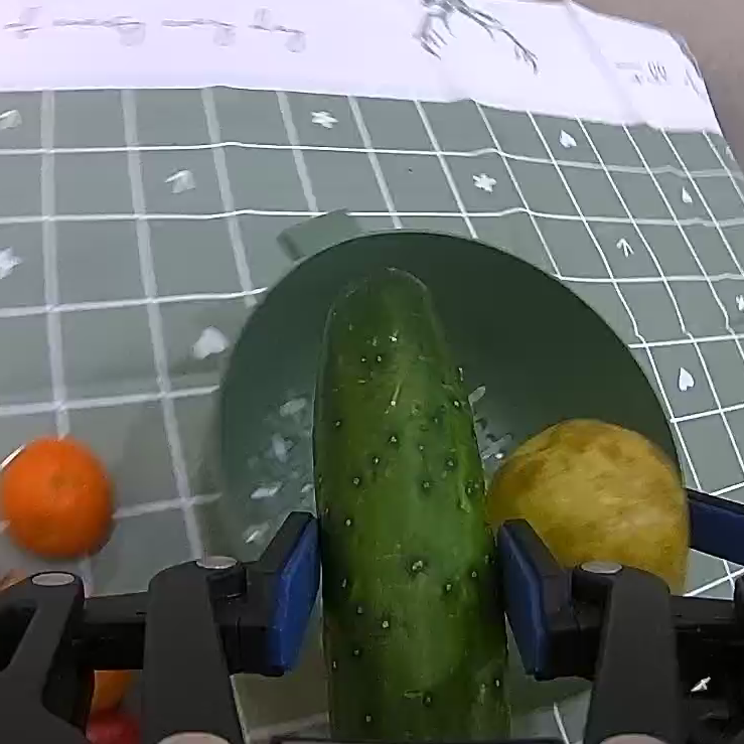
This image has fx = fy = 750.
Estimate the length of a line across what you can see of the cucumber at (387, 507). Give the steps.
Real size ≈ 3.2 cm
Edge pixels: (319, 511), (484, 502)
Apparent size = √((484 − 319)² + (511 − 502)²) = 165 px
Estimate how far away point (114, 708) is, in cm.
23.3
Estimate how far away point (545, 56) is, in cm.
56.7
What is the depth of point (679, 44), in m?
0.685
